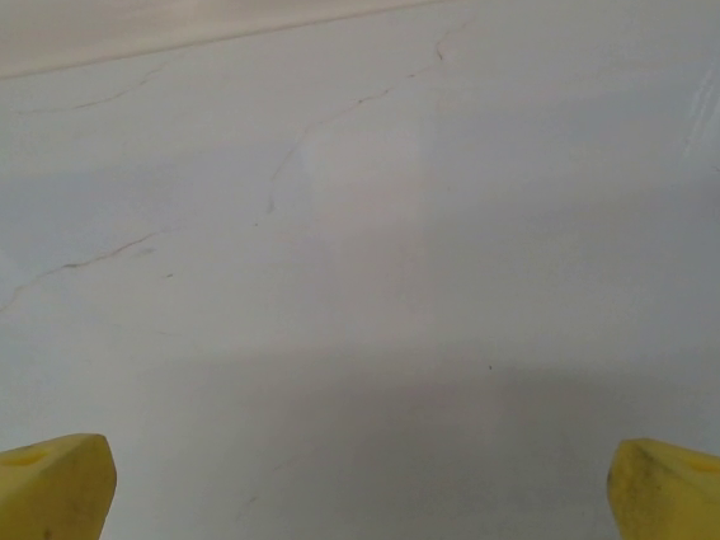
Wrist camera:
**Let me know the depth of the point at (588, 134). Roughly is fine.**
26 cm.

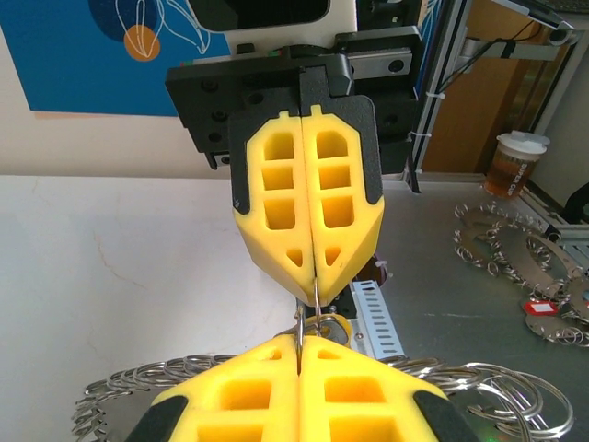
**Let me know the depth of the point at (538, 260). Roughly is fine.**
62 cm.

